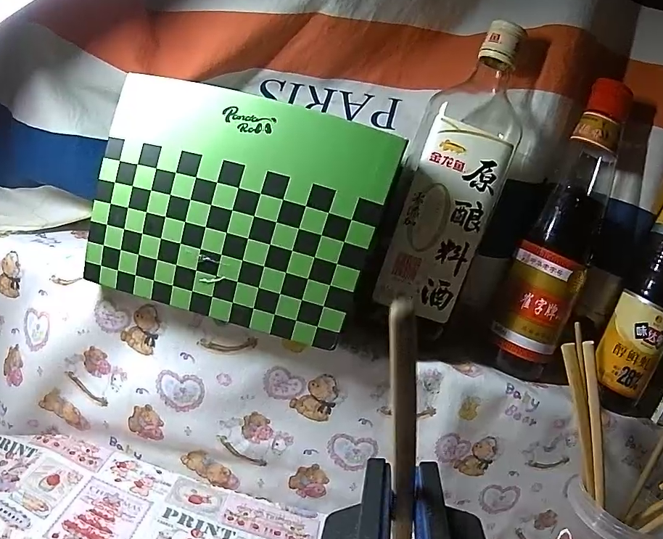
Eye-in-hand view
1. How far would I have to move to get from pixel (314, 97) to pixel (96, 158) in a straight line in millimetres? Reply in plain English.
Straight-line distance, pixel (314, 97) to pixel (96, 158): 188mm.
2. Camera-wise, pixel (585, 129) or pixel (321, 228), which is closer? Reply in plain English.
Of pixel (585, 129) and pixel (321, 228), the one in front from the camera's view is pixel (321, 228).
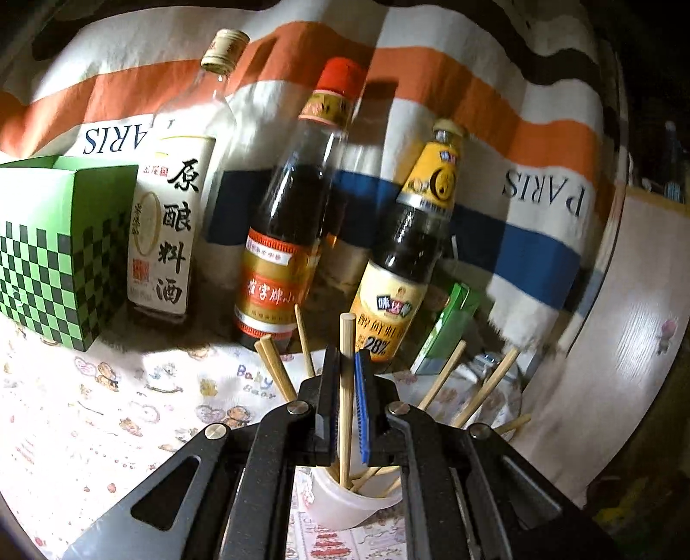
3. How far would I have to move to get from pixel (171, 162) to pixel (339, 115) in a straight line in millimetres? Reply in plain English.
Straight-line distance, pixel (171, 162) to pixel (339, 115): 125mm.
4. Camera-wise, pixel (546, 139) or pixel (339, 115), which is closer? Reply in plain English.
Of pixel (546, 139) and pixel (339, 115), the one in front from the camera's view is pixel (339, 115).
